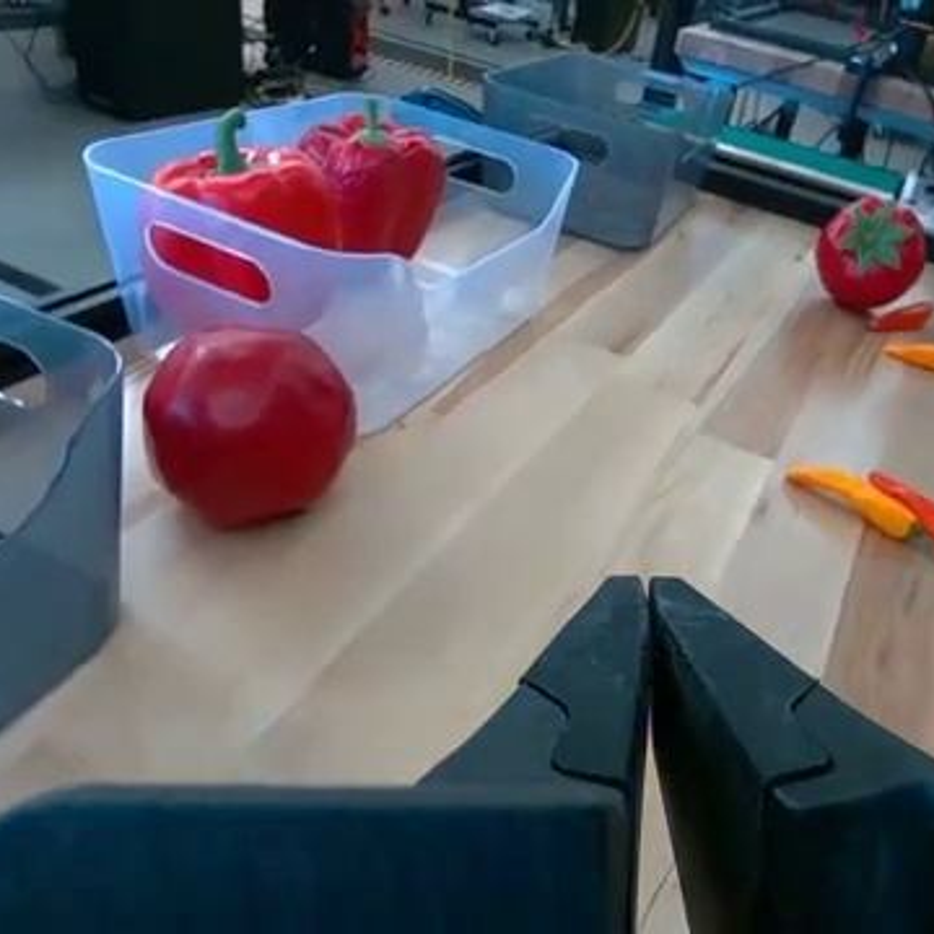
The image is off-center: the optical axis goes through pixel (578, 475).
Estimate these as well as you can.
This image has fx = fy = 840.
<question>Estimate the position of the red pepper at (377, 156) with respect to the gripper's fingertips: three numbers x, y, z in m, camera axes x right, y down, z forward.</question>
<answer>(-0.103, -0.167, 0.282)</answer>
